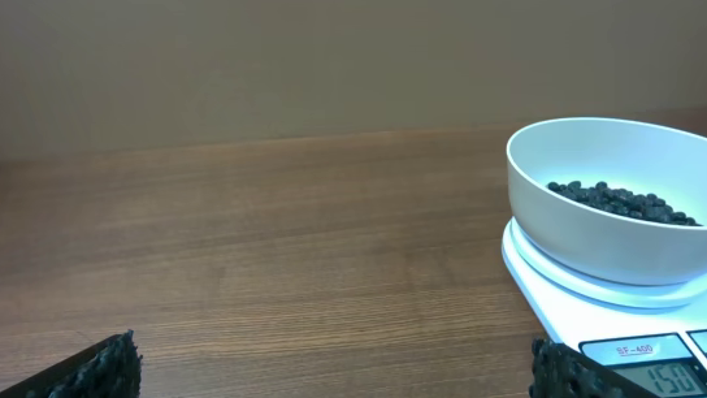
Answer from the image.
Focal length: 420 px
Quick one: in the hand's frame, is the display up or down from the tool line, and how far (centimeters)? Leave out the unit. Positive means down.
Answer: +12.5
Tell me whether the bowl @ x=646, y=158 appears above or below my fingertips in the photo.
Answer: above
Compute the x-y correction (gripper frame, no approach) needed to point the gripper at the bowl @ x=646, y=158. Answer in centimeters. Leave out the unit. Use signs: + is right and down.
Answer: [+25.0, +4.1]
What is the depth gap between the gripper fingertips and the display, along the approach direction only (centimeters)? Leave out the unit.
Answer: 10.7
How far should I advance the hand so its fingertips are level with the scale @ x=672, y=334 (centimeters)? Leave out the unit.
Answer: 13.6
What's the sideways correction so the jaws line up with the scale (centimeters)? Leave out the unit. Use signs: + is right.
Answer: +20.9
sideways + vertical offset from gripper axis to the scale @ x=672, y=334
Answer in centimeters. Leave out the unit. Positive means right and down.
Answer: [+20.9, +11.6]
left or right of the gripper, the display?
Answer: right
